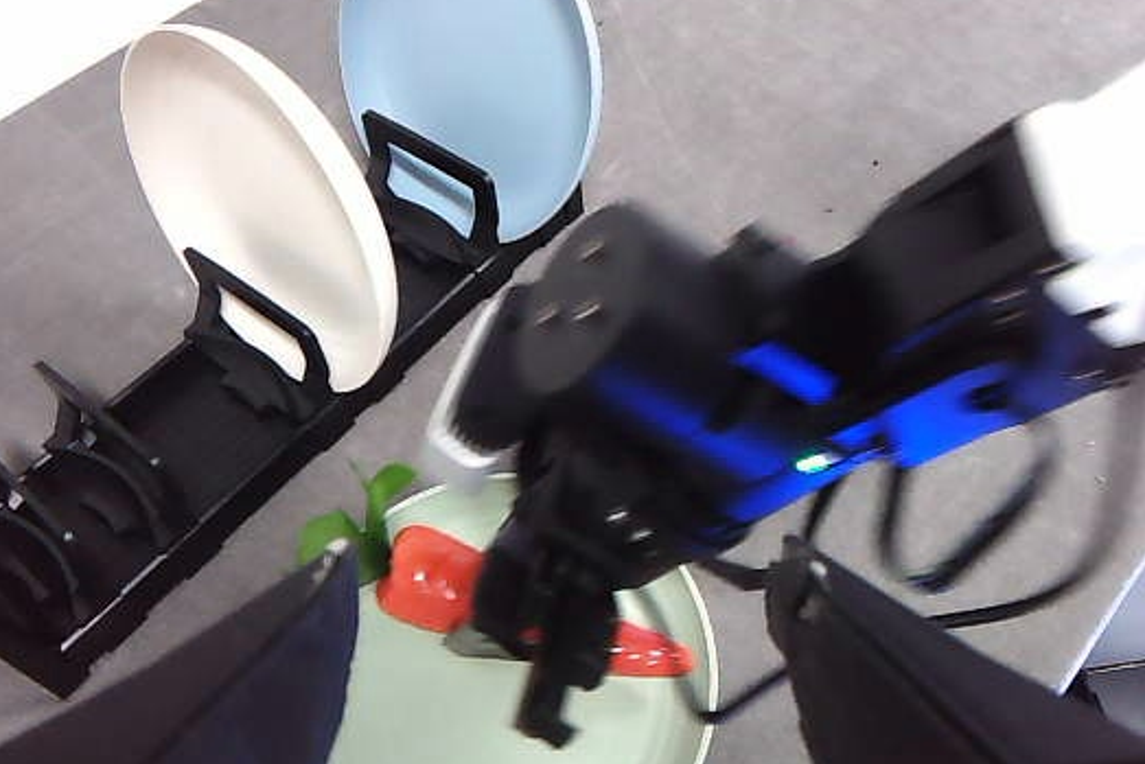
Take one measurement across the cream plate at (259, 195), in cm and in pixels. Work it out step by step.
Real size ≈ 19.3 cm
Edge pixels: (125, 58), (396, 329)
Size in the image = sqrt((396 - 125)^2 + (329 - 58)^2) = 383 px
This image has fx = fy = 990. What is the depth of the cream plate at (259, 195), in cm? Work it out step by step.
Depth = focal length * real size / size in the image = 990 * 19.3 / 383 = 49.9 cm
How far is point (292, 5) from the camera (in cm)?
82.0
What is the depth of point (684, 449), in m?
0.276
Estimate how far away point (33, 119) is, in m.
0.766
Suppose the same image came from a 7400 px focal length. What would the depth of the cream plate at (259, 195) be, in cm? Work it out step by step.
Depth = focal length * real size / size in the image = 7400 * 19.3 / 383 = 372.9 cm
